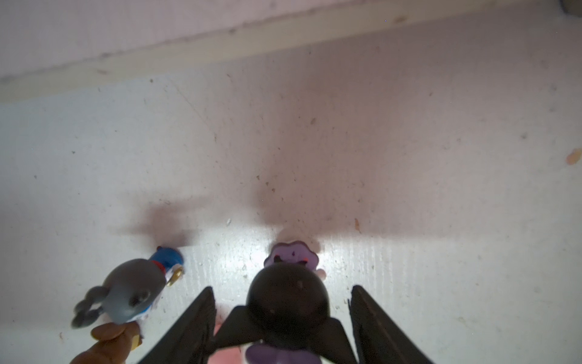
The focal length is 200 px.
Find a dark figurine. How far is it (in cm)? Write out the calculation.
Position in the image: (134, 283)
Endpoints: (111, 272), (146, 313)
Size in the image = √((146 - 111)² + (313 - 272)²) = 54 px
True size ≈ 2.7 cm
Depth = focal length · true size / size in the image = 200 · 2.7 / 54 = 10.0 cm
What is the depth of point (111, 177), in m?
0.13
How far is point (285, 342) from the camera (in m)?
0.08
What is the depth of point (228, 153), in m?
0.12
